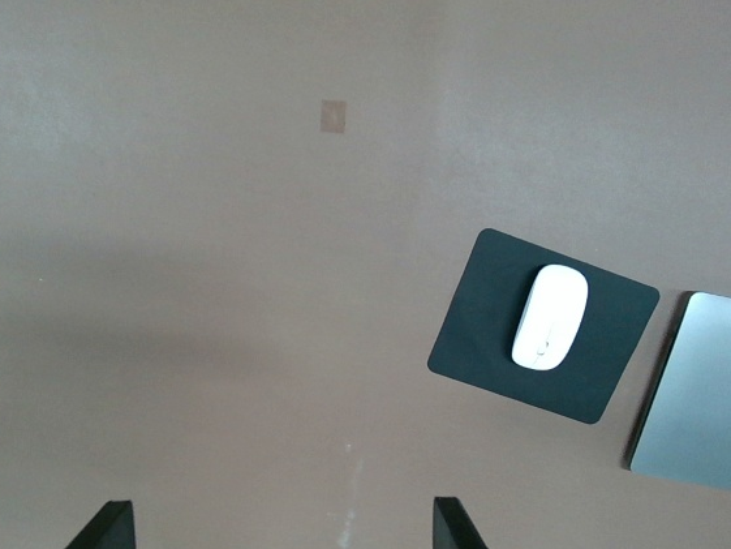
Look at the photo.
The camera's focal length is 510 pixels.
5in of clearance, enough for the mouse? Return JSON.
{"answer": true}
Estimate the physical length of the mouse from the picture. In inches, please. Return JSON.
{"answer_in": 4.3}
